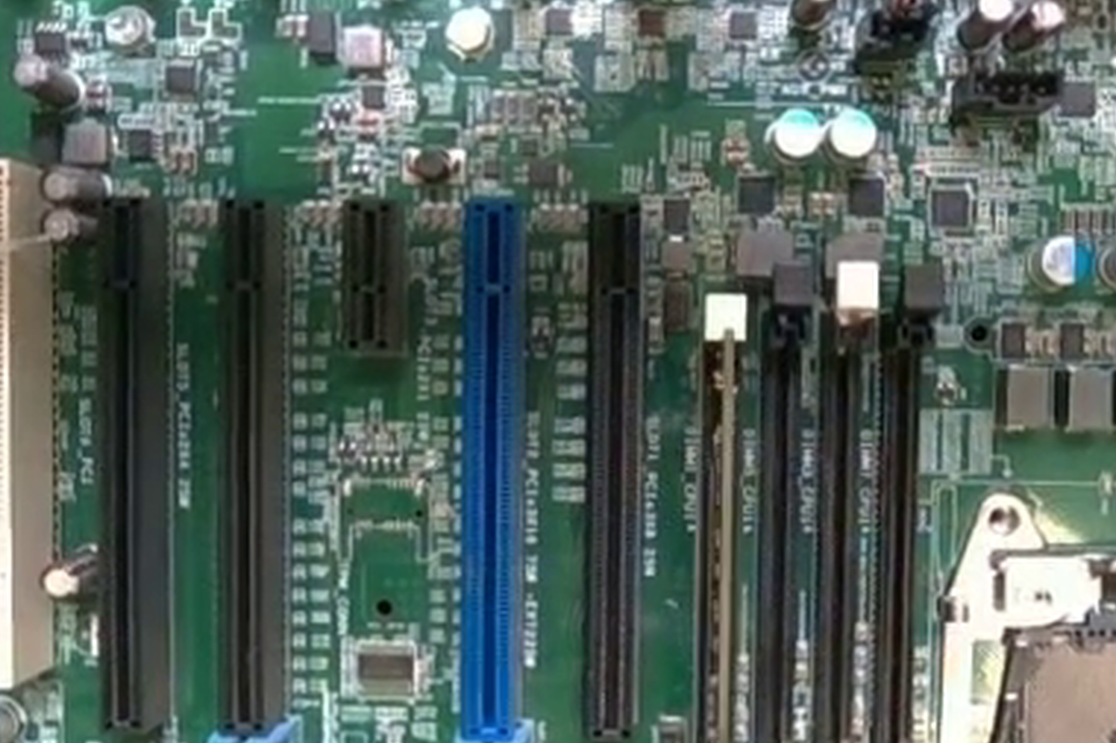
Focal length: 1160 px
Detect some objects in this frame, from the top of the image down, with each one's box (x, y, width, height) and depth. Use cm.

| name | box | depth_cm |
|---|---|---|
| black expansion slot | [94, 197, 79, 537] | 18.9 |
| black expansion slot | [338, 197, 70, 158] | 19.0 |
| black expansion slot | [217, 200, 74, 531] | 19.0 |

